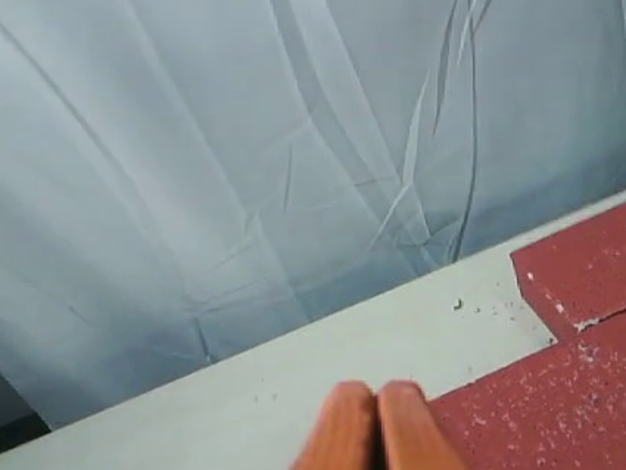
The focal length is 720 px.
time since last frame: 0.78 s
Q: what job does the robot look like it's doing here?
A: maybe handling the red blocks
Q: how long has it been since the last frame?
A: it's been 0.78 s since the last frame.
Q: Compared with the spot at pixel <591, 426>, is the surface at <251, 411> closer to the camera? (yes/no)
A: no
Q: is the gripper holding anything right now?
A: nothing that i can see
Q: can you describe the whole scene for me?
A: a pale, wrinkled sheet hangs behind a white surface that runs at a slant across the view. red, brick-like pieces with white flecks sit at the lower right, and there are a few small crumbs on the white surface. two orange gripper fingertips poke up from the bottom edge.
